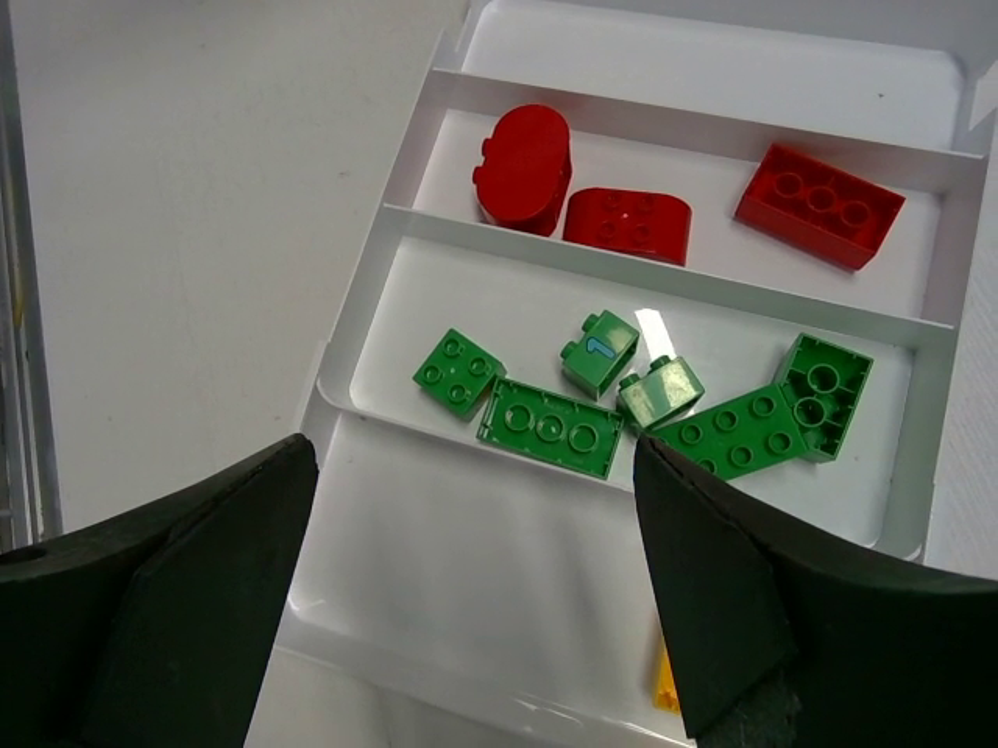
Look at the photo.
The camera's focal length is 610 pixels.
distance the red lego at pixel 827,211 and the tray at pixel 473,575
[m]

0.236 metres

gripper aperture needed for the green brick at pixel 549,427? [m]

0.032 metres

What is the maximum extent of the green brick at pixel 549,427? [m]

0.063 metres

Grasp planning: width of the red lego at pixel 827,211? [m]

0.038 metres

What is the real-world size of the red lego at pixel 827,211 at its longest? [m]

0.064 metres

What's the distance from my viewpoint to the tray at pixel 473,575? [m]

0.291 metres

